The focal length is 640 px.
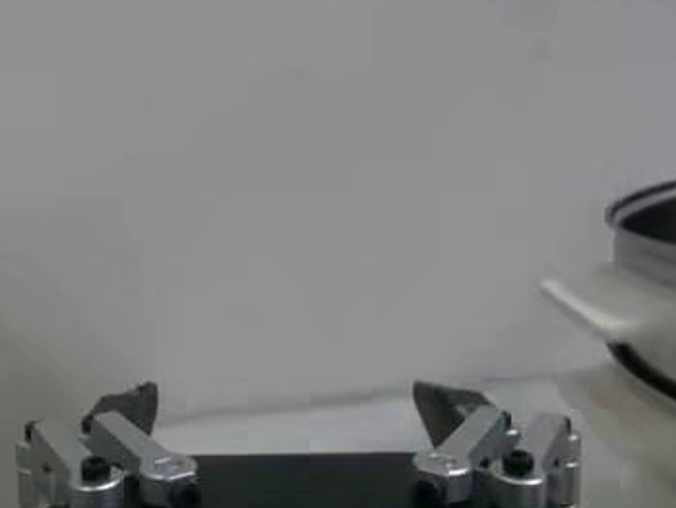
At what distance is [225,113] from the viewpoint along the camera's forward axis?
61.9cm

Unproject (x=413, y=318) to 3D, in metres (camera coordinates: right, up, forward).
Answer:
(0.075, -0.067, 0.674)

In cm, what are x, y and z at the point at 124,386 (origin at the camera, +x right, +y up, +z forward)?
(-23.3, -14.5, 67.3)

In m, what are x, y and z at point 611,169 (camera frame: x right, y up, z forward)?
(0.260, 0.082, 0.651)

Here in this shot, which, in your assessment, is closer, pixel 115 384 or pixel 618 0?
pixel 618 0

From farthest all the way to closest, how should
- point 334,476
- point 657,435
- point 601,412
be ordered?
point 601,412 → point 657,435 → point 334,476

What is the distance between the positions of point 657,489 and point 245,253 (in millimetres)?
413

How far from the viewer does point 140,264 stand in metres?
0.646

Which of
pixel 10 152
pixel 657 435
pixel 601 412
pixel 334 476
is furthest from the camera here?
pixel 10 152

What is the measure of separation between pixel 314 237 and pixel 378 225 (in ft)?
0.214

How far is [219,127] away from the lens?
2.039 ft

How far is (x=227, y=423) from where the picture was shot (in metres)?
0.662

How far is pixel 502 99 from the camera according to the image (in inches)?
24.86

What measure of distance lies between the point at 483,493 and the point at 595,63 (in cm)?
56.1

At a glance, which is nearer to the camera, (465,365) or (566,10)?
(566,10)

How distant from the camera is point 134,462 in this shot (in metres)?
0.156

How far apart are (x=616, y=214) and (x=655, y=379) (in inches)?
4.09

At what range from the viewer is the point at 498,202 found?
2.143 feet

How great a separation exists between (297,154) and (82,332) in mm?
298

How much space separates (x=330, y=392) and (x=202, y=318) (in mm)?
157

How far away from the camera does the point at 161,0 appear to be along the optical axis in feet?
1.941

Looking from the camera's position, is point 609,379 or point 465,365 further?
point 465,365

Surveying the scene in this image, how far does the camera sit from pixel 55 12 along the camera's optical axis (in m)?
0.587
